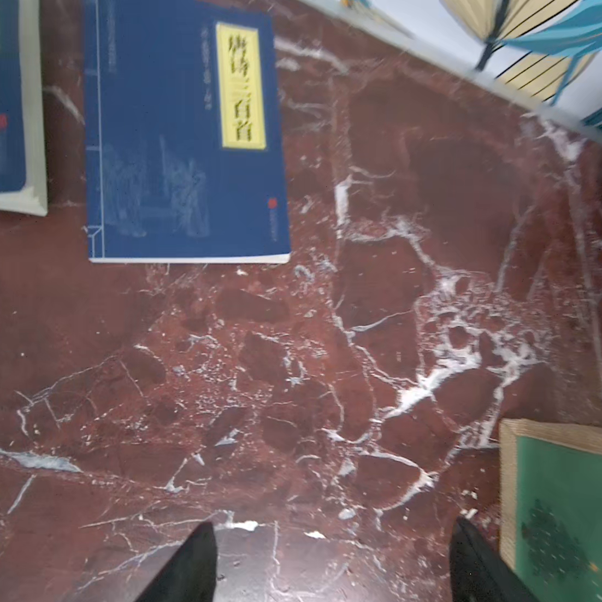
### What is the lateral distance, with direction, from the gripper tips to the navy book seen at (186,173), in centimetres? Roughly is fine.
left: 10

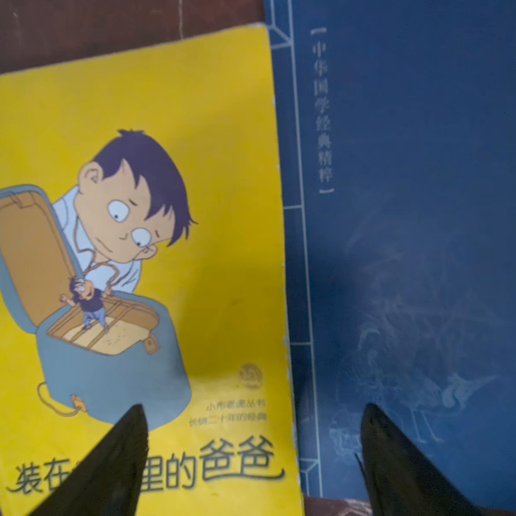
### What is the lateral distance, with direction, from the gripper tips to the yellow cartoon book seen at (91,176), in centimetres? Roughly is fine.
left: 6

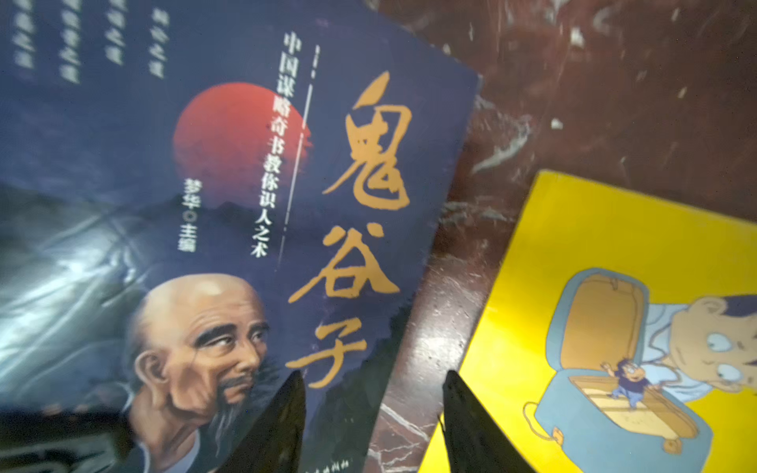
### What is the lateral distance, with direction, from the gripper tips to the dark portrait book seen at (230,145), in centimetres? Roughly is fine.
left: 5

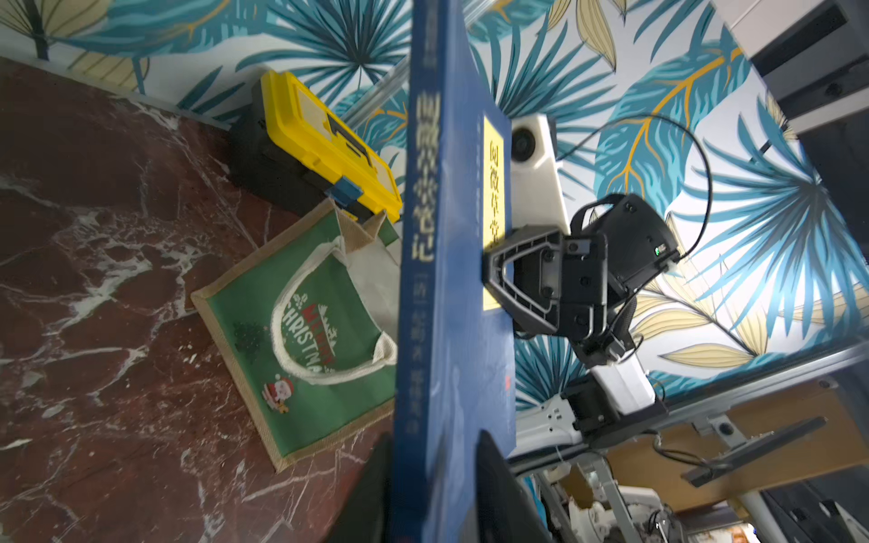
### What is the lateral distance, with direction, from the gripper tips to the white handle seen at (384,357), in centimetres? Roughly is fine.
left: 6

